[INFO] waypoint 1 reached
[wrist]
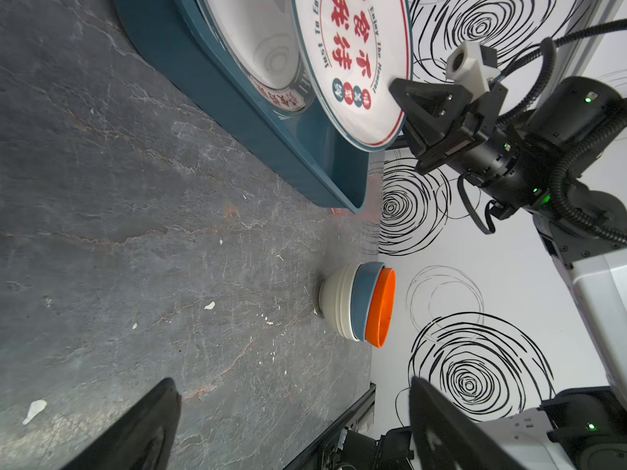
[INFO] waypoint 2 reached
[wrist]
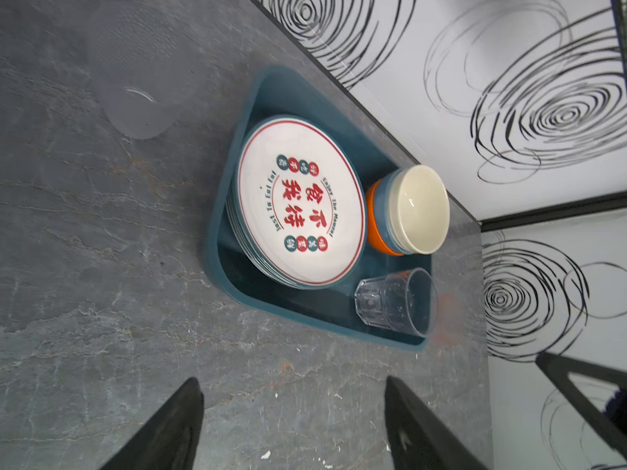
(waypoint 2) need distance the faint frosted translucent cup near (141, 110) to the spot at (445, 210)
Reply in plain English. The distance from the faint frosted translucent cup near (141, 110) to the spot at (445, 210) is 40.8 cm.
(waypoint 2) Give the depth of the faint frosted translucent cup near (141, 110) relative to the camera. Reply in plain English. The distance between the camera and the faint frosted translucent cup near (141, 110) comes out to 25.1 cm.
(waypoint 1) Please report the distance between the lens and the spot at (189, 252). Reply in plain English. From where the picture was taken, the spot at (189, 252) is about 20.6 cm away.
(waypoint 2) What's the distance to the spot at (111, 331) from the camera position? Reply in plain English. The camera is separated from the spot at (111, 331) by 20.7 cm.
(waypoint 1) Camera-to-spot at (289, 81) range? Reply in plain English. The scene depth at the spot at (289, 81) is 27.9 cm.
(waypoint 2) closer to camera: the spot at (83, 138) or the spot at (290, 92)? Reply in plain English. Between the spot at (83, 138) and the spot at (290, 92), the lens is nearest to the spot at (83, 138).
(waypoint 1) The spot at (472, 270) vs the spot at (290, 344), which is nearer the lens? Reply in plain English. The nearer to the camera, of the spot at (472, 270) and the spot at (290, 344), is the spot at (290, 344).
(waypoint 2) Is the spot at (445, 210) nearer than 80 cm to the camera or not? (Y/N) Y
